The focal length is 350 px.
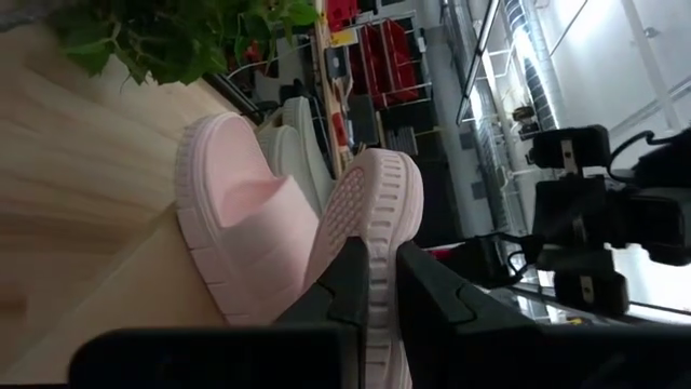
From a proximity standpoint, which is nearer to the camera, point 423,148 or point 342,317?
point 342,317

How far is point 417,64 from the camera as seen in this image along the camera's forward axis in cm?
490.1

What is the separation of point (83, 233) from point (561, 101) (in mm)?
4264

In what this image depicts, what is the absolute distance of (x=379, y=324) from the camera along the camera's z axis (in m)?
0.09

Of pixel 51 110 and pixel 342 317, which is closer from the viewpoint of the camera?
pixel 342 317

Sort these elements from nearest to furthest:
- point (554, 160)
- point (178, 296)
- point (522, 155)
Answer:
point (178, 296)
point (554, 160)
point (522, 155)

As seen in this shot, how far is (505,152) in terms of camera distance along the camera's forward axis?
4.45 metres

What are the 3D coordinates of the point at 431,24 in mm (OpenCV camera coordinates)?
(1191, -2470, 4959)

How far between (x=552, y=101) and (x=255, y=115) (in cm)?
383.0

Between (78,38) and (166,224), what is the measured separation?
19.7cm

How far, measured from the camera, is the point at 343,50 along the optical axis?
2.27 meters

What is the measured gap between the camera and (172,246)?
18.4 cm

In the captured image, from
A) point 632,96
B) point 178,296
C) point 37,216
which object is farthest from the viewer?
point 632,96

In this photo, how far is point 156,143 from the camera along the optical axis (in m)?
0.41

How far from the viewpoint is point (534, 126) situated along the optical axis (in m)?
4.20

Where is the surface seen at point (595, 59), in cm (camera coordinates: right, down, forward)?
(220.1, -122.3, 307.3)

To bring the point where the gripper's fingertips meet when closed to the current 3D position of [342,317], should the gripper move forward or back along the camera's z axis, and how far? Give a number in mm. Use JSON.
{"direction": "back", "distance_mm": 49}

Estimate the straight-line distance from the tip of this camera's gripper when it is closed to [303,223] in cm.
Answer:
12.2

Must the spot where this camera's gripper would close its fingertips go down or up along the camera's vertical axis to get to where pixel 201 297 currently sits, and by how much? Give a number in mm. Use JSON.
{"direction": "down", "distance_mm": 38}

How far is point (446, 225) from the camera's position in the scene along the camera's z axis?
14.700ft

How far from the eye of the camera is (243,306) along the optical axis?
0.685 ft

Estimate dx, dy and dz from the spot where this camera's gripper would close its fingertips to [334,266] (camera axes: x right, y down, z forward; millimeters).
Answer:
(-13, -3, -26)

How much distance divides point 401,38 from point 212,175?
17.516 feet

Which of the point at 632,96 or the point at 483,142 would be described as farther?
the point at 483,142

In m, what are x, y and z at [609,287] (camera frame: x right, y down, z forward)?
(0.249, 0.086, 0.330)

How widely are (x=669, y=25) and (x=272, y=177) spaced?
3.21 metres

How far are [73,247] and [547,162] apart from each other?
0.44m
